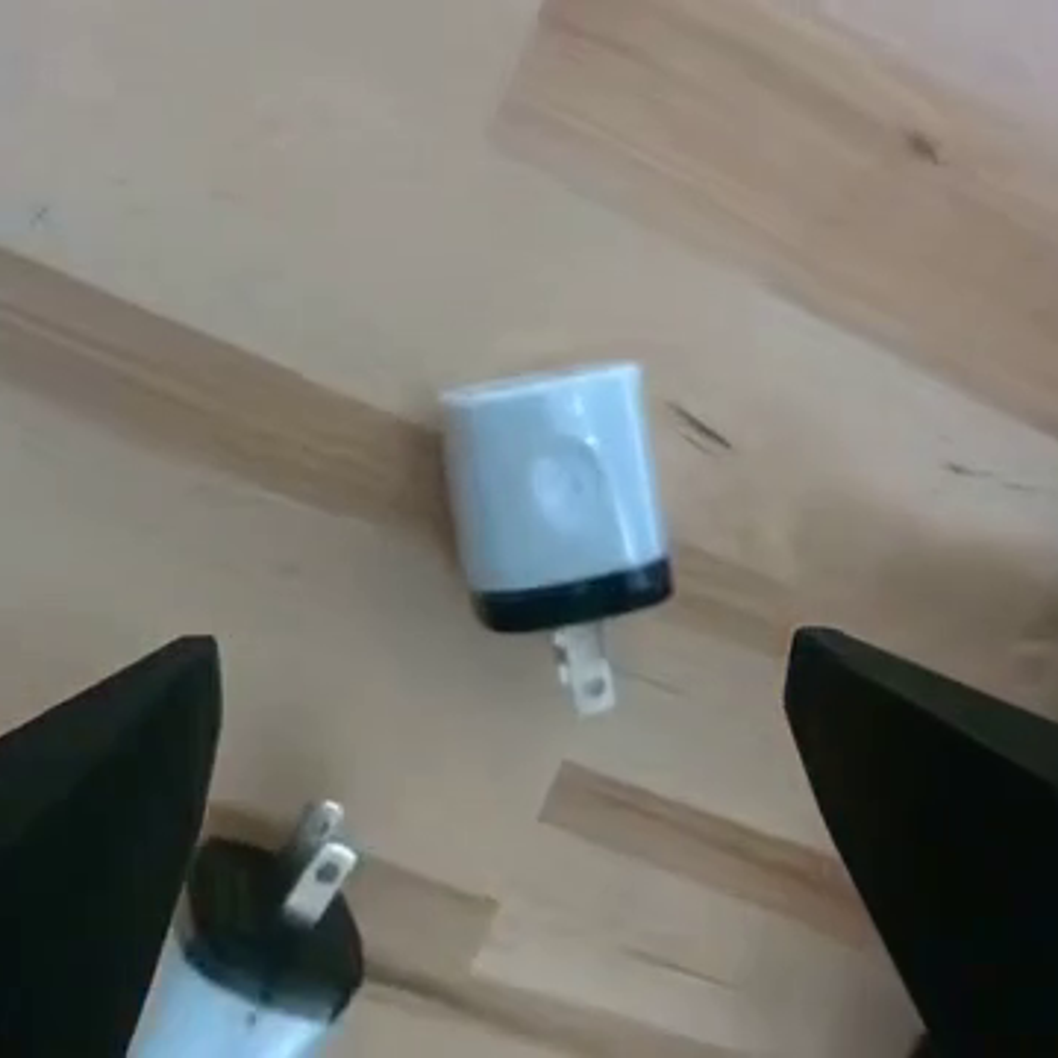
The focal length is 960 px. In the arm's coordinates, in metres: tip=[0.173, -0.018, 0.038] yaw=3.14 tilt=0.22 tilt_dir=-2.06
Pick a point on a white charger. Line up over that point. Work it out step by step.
White charger: pixel (565, 559)
Where the gripper would land: (487, 613)
Gap right in the picture: about 0.011 m
Gap up in the picture: about 0.008 m
Picture right, in the arm's axes = (cos(yaw), sin(yaw)) = (cos(3.14), sin(3.14)) = (-1.000, 0.002)
Picture up, in the arm's axes = (-sin(yaw), cos(yaw)) = (-0.002, -1.000)
Move = gap right * picture right + gap up * picture up = 0.011 * (-1.000, 0.002) + 0.008 * (-0.002, -1.000) = (-0.011, -0.008) m
New position = tip + move = (0.173, -0.018) + (-0.011, -0.008) = (0.162, -0.026) m
Length of the move = sqrt((-0.011)^2 + (-0.008)^2) = 0.014 m
Lined up before the move (within 0.02 m)? 0.014 < 0.02, so yes
